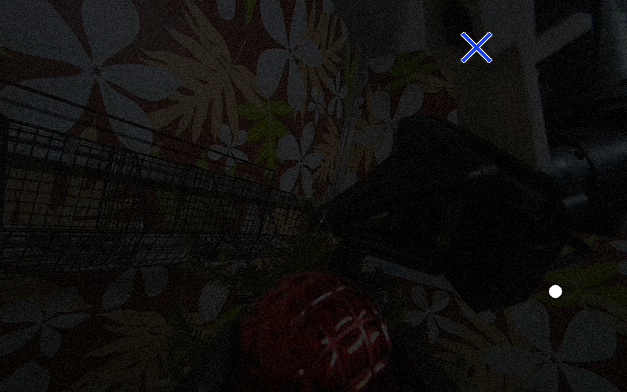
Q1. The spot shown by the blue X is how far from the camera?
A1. ~9.4 cm

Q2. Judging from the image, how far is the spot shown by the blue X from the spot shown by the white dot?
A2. ~78.4 cm

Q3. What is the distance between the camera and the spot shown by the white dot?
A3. ~62.3 cm

